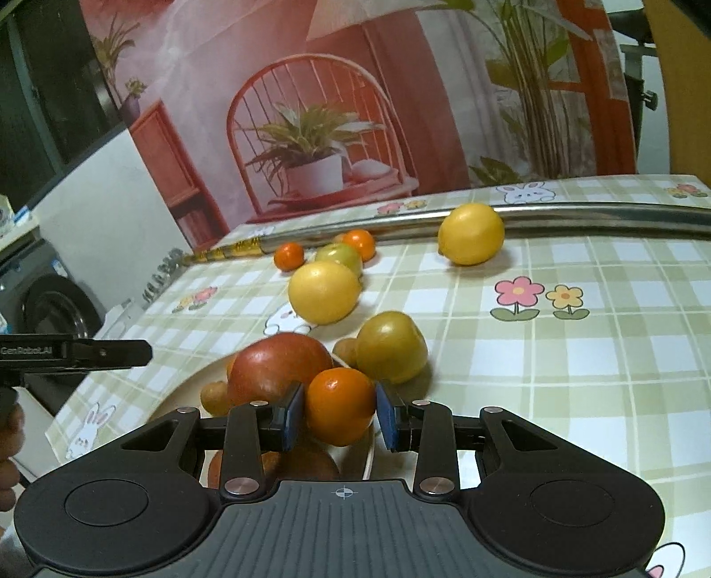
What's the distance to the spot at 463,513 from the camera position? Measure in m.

0.050

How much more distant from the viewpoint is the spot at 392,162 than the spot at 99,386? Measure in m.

0.277

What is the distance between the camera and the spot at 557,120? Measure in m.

0.461

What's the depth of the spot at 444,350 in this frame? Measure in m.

0.229

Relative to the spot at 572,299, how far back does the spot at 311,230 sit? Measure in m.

0.229

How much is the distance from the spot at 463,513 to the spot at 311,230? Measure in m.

0.423

